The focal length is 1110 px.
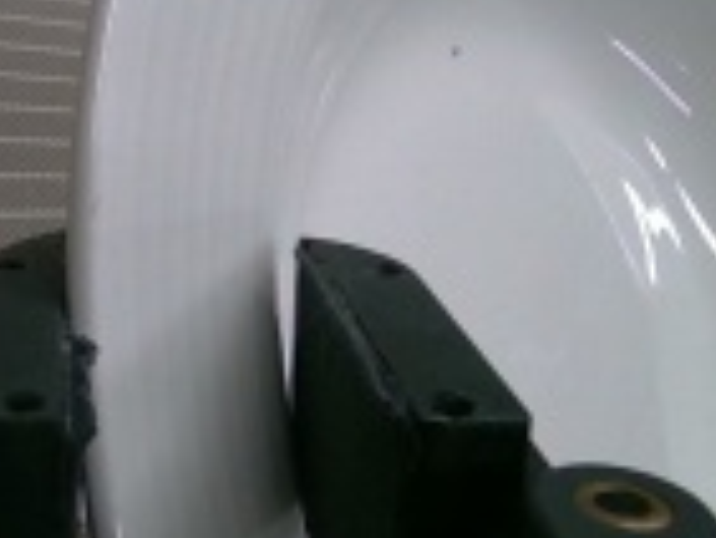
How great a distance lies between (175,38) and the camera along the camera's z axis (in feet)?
0.315

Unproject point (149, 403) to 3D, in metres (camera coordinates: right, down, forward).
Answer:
(-0.017, 0.011, 0.088)

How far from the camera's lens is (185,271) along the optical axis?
0.093 metres

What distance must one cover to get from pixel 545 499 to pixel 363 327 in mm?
21

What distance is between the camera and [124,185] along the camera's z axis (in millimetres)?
89

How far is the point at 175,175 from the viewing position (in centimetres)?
9.3

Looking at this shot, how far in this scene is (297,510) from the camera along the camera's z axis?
99 millimetres

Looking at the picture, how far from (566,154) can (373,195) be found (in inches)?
1.98

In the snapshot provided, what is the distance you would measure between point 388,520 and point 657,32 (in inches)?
5.80

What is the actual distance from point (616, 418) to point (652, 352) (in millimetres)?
15

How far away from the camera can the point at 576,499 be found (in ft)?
0.245

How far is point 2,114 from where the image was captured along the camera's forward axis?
11.77 inches

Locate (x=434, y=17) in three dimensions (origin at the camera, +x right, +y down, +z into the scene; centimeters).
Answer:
(1.0, -3.8, 17.4)

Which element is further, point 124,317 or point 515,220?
point 515,220

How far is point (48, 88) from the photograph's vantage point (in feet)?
1.049

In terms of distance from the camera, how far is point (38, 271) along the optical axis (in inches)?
3.66

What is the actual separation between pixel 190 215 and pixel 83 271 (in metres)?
0.012

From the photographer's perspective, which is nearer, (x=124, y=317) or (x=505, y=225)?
(x=124, y=317)

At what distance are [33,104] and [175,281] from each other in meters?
0.238

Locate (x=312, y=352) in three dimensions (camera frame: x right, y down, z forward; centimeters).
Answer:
(-0.4, 0.7, 9.6)
